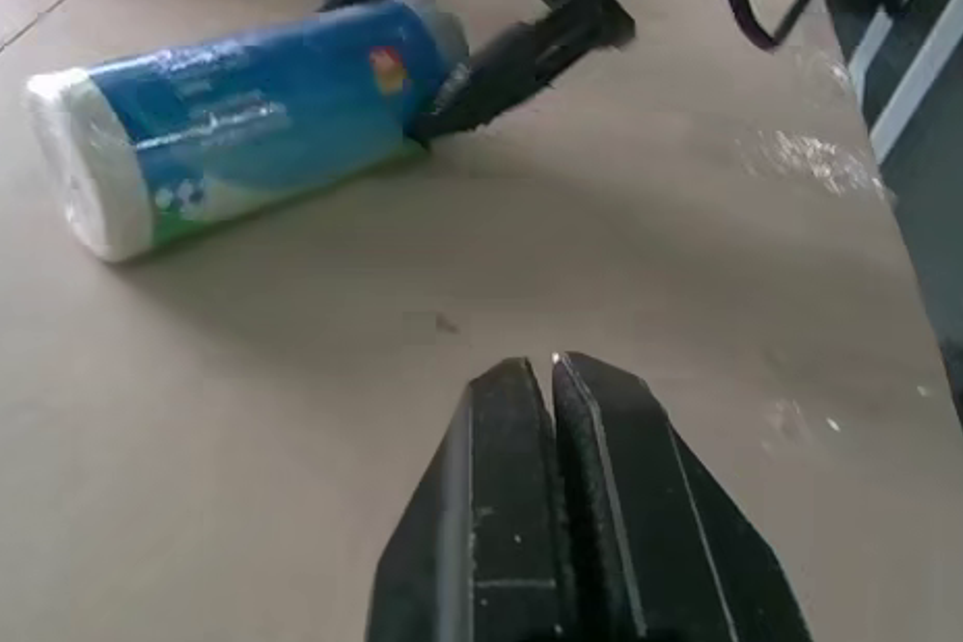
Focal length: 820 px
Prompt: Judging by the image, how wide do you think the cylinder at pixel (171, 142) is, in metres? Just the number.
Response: 0.053

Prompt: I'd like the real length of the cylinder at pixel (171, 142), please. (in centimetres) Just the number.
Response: 12.9

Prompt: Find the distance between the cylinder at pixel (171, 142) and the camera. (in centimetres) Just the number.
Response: 23.8

